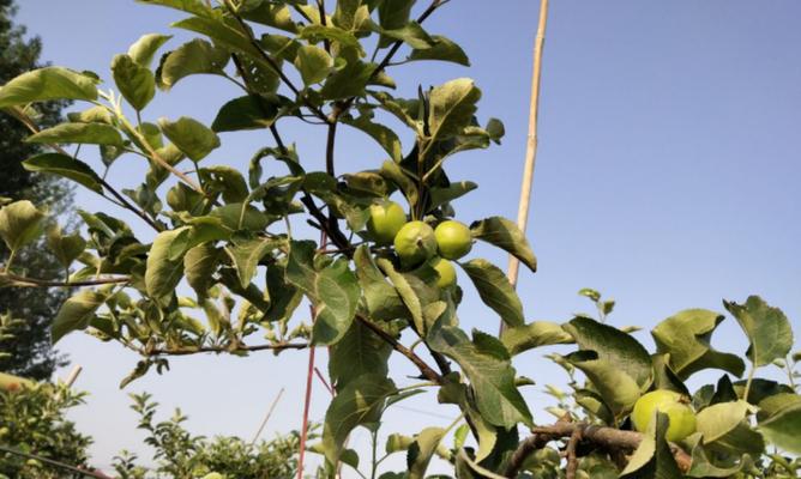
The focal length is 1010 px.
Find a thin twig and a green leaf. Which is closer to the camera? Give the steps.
Thin twig: pixel (403, 351), depth: about 103.1 cm
Green leaf: pixel (485, 374), depth: about 93.1 cm
Depths: 93.1 < 103.1
Answer: green leaf
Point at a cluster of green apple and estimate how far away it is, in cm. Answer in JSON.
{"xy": [420, 240], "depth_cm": 98.5}
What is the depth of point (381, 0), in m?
1.039
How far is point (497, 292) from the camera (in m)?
1.075
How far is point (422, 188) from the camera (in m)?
1.074
